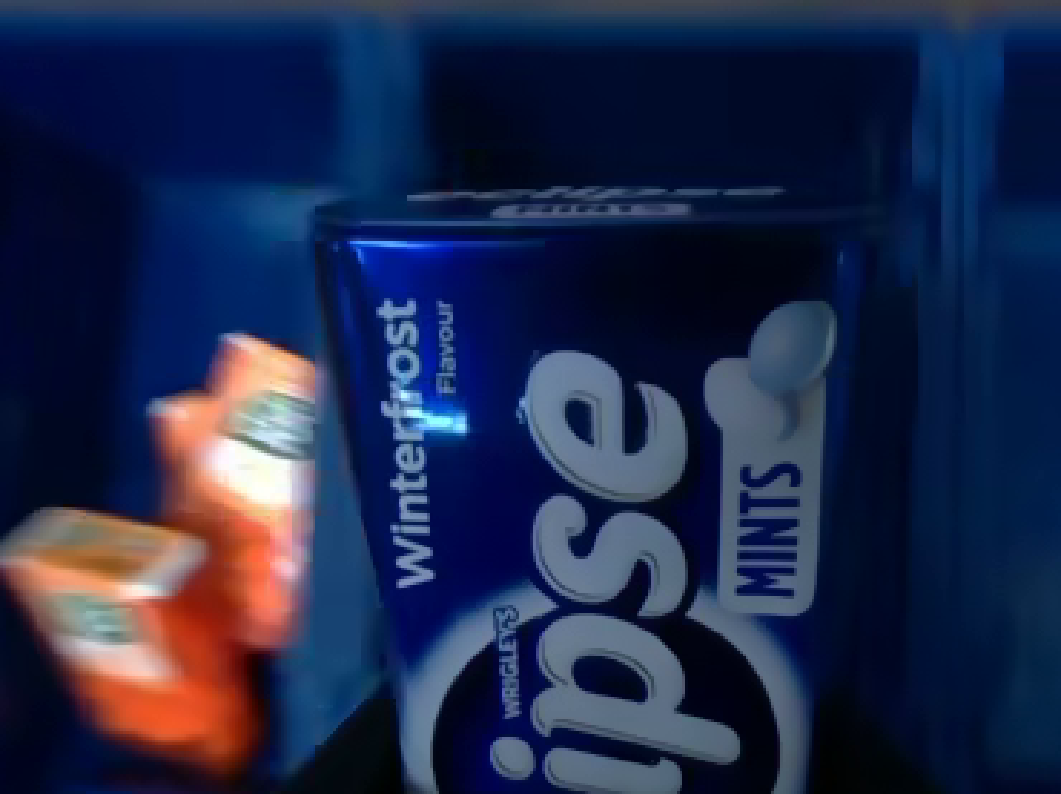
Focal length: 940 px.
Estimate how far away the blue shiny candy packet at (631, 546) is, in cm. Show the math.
True size ≈ 3.3 cm
Endpoints: (371, 546), (821, 546)
Size in the image = 821 - 371 = 450 px
Distance from the camera = focal length · true size / size in the image = 940 · 3.3 / 450 = 6.9 cm
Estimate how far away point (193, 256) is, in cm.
23.9
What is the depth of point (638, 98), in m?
0.178
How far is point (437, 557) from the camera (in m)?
0.069
